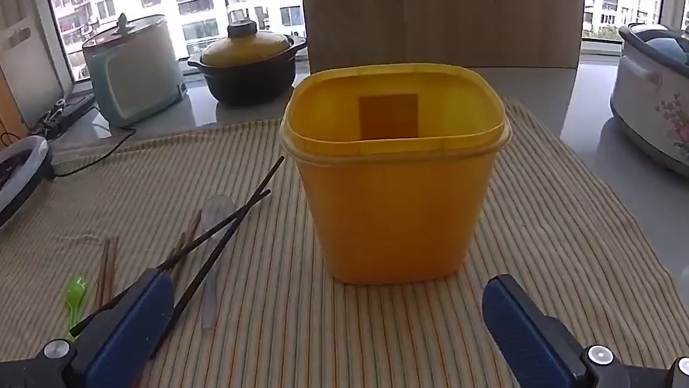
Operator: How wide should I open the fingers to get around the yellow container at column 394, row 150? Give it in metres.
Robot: around 0.116 metres
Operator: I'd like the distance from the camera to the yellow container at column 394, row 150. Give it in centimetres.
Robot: around 19.6 centimetres
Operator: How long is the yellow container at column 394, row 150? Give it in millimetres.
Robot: around 171 millimetres
